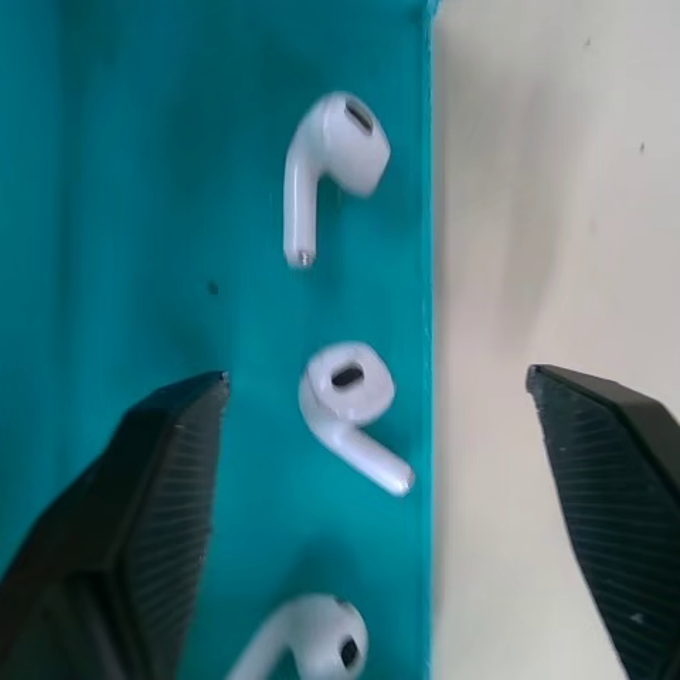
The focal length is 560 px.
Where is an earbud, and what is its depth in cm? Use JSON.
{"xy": [340, 142], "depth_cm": 10.8}
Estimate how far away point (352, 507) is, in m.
0.121
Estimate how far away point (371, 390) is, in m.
0.112
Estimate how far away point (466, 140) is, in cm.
13.9
